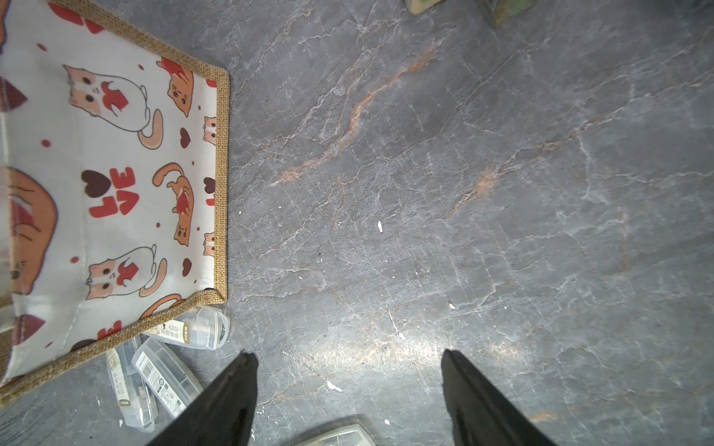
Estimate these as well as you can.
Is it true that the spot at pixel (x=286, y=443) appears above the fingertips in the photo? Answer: No.
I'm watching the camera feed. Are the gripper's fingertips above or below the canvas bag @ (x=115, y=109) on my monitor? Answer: Below.
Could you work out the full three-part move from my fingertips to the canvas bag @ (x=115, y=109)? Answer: Left 151 millimetres; up 77 millimetres; forward 108 millimetres.
